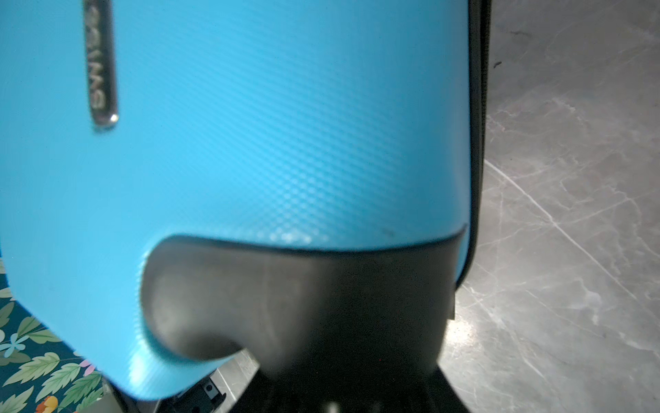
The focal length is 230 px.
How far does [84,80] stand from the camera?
0.06m

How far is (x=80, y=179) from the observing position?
0.211 ft

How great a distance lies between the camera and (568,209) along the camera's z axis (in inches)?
7.64

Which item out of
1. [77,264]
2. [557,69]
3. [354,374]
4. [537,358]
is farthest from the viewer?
[537,358]

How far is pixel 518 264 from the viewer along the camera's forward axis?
0.21m

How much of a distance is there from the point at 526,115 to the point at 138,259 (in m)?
0.27

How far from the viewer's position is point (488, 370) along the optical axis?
0.751ft

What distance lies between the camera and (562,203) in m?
0.20

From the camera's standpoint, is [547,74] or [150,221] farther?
[547,74]

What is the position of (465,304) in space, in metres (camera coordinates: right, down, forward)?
(0.124, 0.098, 0.232)

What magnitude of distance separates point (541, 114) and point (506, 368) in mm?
221

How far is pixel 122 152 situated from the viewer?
5.7 cm

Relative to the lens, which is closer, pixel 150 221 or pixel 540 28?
pixel 150 221

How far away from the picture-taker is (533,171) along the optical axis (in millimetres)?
202

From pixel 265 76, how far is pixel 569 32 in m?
0.26

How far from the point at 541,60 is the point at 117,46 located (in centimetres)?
27.1

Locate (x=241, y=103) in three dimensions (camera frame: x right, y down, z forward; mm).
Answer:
(-21, -19, 47)

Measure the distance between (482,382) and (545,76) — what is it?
0.894 ft

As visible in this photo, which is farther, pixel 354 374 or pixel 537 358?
pixel 537 358

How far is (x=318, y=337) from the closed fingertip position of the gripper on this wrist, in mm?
52

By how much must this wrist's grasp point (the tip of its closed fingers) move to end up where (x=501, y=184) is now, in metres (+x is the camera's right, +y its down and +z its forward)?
(0.147, -0.064, 0.118)

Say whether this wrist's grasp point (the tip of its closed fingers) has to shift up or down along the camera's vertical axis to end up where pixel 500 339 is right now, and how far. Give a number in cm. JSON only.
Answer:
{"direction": "down", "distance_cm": 7.5}

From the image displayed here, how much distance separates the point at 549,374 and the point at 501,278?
0.288ft

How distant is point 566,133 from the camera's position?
19.1 cm

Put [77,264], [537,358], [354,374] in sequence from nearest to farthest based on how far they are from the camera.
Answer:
[354,374] → [77,264] → [537,358]

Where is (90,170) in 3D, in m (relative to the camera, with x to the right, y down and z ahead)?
(-0.068, -0.007, 0.062)

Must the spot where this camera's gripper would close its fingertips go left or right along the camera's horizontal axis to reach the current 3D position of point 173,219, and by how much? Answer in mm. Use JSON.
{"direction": "left", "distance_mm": 38}
